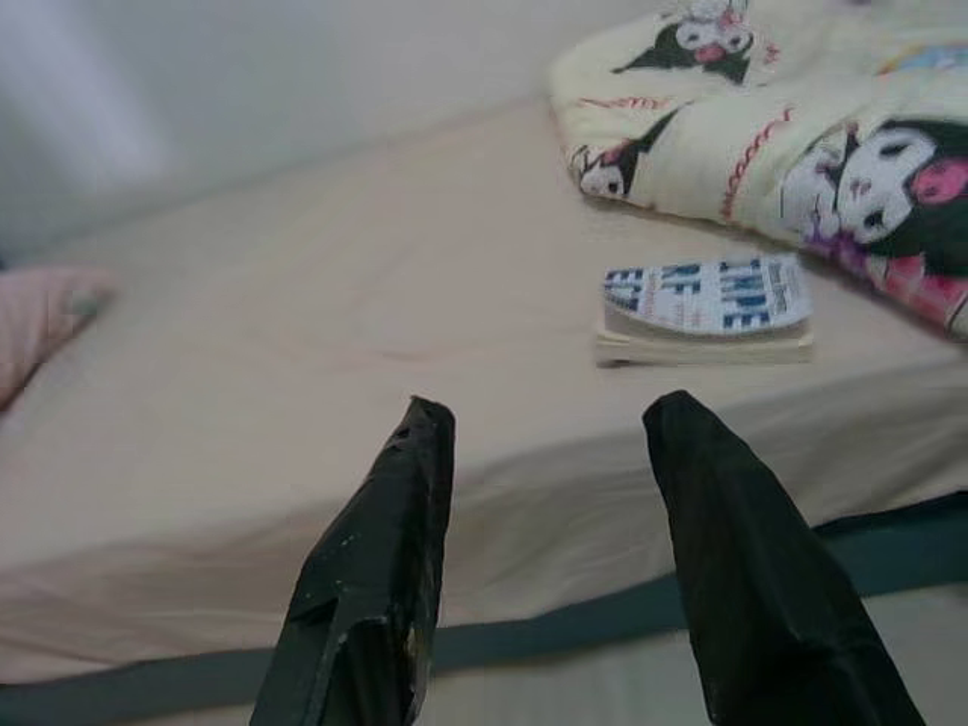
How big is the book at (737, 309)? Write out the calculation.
Real size: about 19.3 cm
Edges: (602, 311), (810, 308)
Apparent size = sqrt((810 - 602)^2 + (311 - 308)^2) = 208 px
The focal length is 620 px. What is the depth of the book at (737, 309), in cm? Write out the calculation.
Depth = focal length * real size / apparent size = 620 * 19.3 / 208 = 57.5 cm
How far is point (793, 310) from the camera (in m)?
0.57
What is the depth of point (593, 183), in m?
0.80
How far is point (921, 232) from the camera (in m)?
0.51
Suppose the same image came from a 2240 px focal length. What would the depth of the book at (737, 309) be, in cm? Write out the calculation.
Depth = focal length * real size / apparent size = 2240 * 19.3 / 208 = 207.8 cm
